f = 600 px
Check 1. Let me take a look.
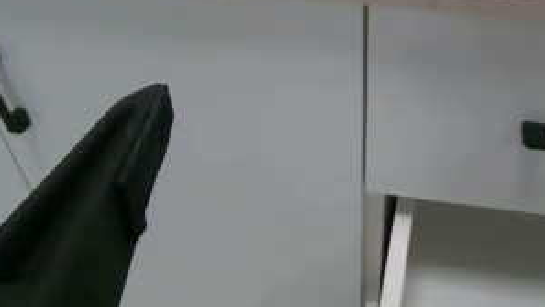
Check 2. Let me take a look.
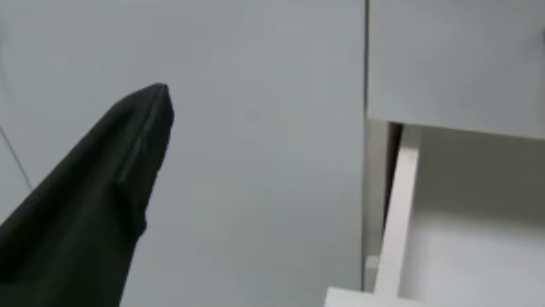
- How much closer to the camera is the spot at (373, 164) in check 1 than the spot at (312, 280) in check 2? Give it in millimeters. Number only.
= 146
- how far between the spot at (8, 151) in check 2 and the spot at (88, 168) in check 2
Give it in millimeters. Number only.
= 620
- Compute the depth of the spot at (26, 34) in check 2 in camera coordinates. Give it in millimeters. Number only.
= 553
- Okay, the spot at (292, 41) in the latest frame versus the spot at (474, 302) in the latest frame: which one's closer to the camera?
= spot at (292, 41) in the latest frame
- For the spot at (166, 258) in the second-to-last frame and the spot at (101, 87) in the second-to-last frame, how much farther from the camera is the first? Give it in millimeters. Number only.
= 165
